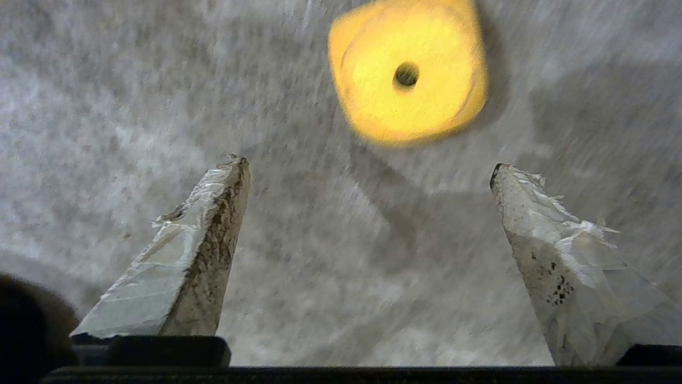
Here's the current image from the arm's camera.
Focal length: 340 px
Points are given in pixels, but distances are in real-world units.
The Euclidean distance from the spot at (664, 171) to the spot at (294, 352) measures 11.0 inches.
The depth of the spot at (648, 237) is 7.5 inches.
Of the pair the spot at (520, 157) and the spot at (294, 352), the one farther out is the spot at (294, 352).
Measured in 3D, the distance from the spot at (111, 253) to the spot at (45, 250) is 2.9 inches.
